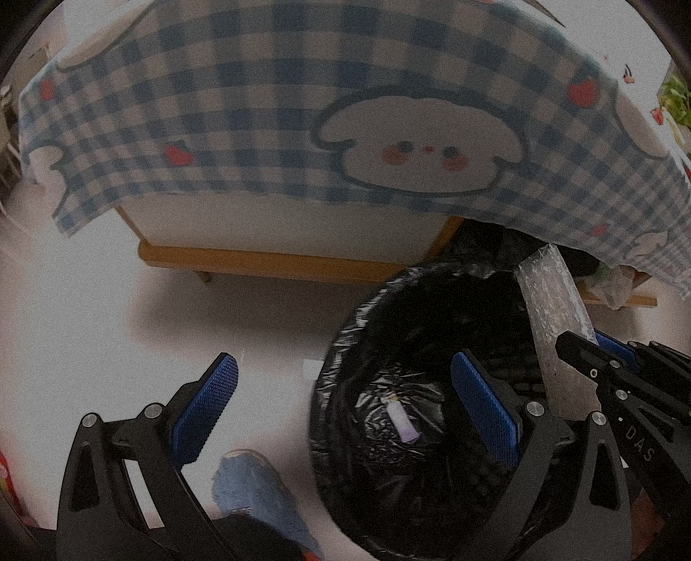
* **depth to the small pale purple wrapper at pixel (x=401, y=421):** 37 cm.
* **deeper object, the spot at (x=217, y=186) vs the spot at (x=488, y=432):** The spot at (x=217, y=186).
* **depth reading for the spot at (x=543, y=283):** 15 cm.
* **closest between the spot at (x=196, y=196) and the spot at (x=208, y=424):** The spot at (x=208, y=424).
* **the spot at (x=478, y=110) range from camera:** 10 cm.
